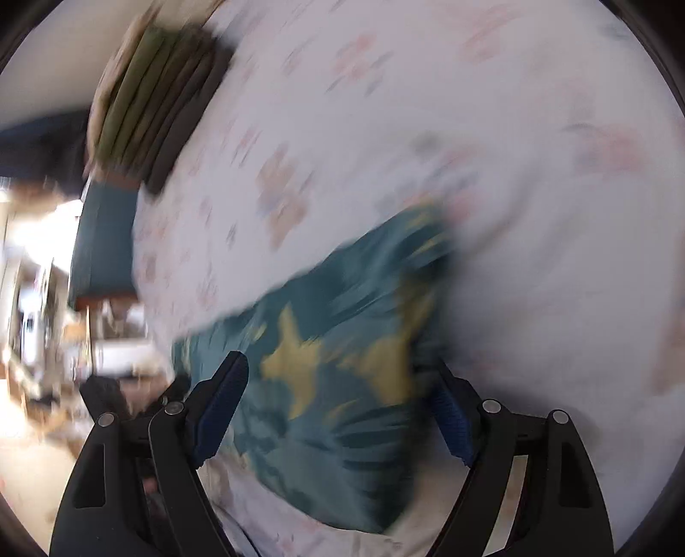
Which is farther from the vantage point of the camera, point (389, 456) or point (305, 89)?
point (305, 89)

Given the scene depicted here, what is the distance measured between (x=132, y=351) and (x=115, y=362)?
0.245 m

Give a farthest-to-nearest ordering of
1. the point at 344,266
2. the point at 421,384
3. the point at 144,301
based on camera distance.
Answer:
1. the point at 144,301
2. the point at 344,266
3. the point at 421,384

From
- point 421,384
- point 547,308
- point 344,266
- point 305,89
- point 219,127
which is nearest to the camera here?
point 547,308

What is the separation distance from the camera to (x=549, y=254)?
68mm

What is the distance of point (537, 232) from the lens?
0.228ft

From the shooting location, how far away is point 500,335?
81mm

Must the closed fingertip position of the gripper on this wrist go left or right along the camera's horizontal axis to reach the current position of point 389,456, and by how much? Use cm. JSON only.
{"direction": "right", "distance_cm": 2.2}

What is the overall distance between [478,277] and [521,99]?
76 millimetres

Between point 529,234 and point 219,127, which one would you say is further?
point 219,127

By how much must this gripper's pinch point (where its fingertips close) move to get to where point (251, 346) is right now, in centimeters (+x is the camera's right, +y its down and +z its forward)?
(-5.3, 0.3, 3.3)

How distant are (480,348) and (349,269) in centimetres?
6.3

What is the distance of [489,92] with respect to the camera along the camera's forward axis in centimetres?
7.2

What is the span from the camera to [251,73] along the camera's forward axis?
205mm

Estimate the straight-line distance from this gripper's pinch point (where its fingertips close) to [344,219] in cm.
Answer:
7.0

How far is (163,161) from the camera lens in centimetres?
33.9

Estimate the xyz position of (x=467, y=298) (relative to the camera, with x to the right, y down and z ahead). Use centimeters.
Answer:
(5.0, 0.5, 8.9)

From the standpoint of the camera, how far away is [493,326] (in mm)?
82

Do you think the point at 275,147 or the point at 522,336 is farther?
the point at 275,147

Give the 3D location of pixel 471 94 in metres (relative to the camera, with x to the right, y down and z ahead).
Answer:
(0.058, -0.080, 0.078)

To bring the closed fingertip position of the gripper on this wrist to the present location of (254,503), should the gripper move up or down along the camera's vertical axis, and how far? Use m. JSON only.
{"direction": "down", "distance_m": 0.210}

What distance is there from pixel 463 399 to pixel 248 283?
166 millimetres

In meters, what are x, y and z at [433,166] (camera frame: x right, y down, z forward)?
(0.041, -0.049, 0.096)

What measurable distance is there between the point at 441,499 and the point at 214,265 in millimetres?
258

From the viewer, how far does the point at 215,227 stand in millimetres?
239

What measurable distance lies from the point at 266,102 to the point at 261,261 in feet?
0.457

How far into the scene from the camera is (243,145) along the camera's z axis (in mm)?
204
